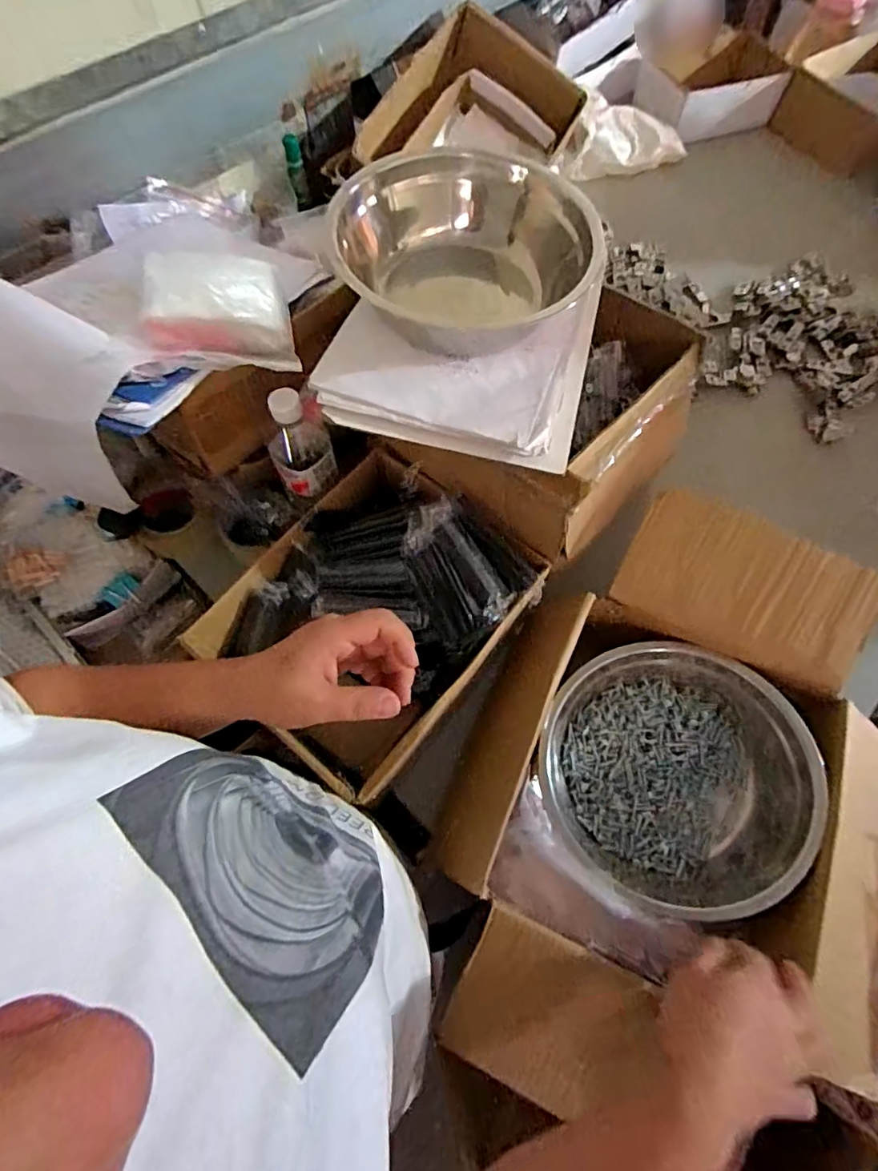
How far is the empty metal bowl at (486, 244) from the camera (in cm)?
52.5
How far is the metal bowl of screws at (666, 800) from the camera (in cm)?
56.4
